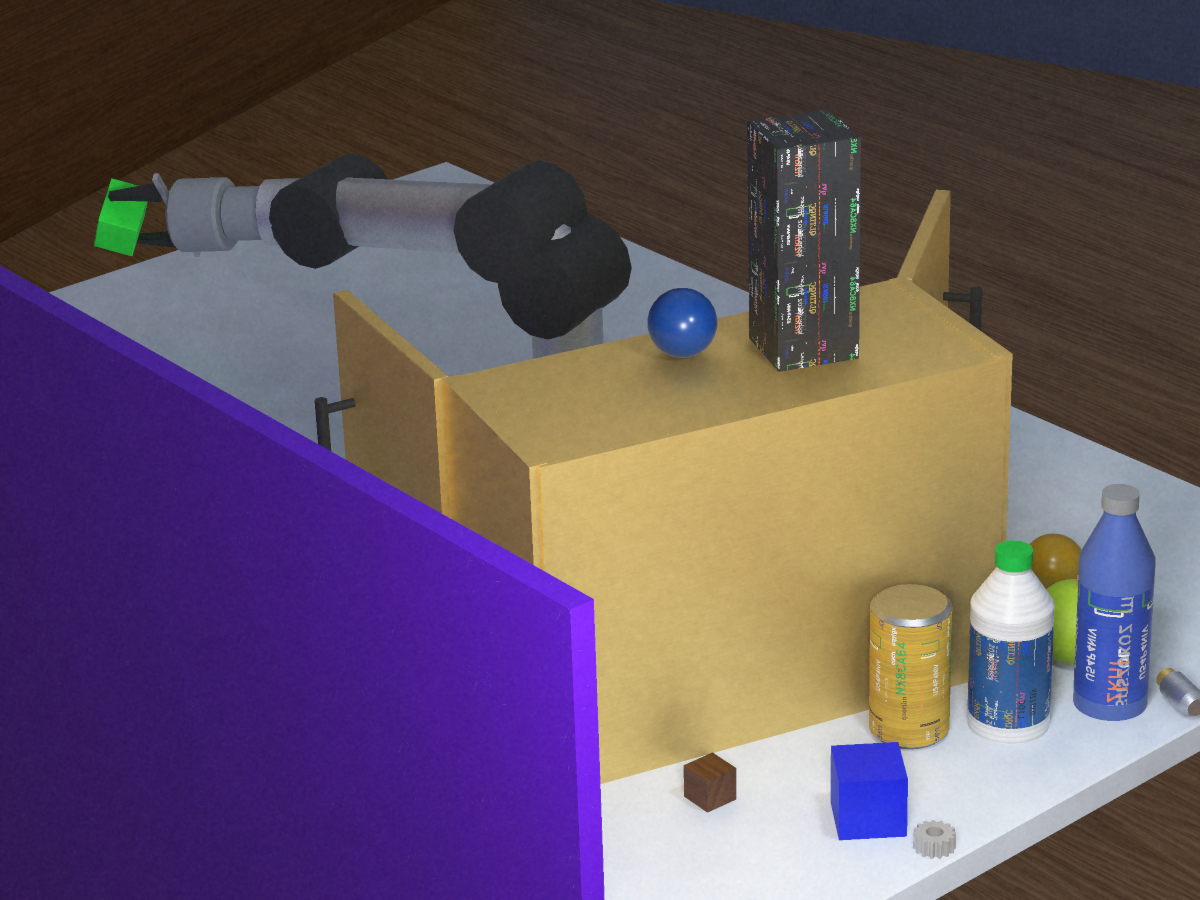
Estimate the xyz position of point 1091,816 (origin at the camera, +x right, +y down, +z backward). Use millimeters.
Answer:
(604, 450, -3797)

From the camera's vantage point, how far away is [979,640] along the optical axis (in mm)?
2497

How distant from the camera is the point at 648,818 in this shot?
2444mm

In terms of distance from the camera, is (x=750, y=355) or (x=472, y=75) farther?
(x=472, y=75)

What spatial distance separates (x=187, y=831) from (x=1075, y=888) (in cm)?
145.4

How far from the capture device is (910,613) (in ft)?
8.123

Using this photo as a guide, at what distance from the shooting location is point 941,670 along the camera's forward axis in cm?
249.4

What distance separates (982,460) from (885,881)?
14.65 inches

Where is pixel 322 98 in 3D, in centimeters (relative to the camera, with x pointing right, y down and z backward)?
(-55.1, -69.8, -613.9)

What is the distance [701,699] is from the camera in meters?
2.498

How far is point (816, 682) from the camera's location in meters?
2.542

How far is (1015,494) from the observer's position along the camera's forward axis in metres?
2.912

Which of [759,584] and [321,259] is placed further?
[321,259]

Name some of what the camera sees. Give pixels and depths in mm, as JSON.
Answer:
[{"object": "block", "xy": [710, 782], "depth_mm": 2438}, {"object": "bottle", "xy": [1010, 651], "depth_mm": 2484}]

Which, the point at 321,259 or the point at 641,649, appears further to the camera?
the point at 321,259

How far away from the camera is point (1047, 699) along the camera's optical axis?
252.3 centimetres

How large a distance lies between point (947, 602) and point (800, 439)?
7.39 inches

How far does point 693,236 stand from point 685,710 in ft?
9.909
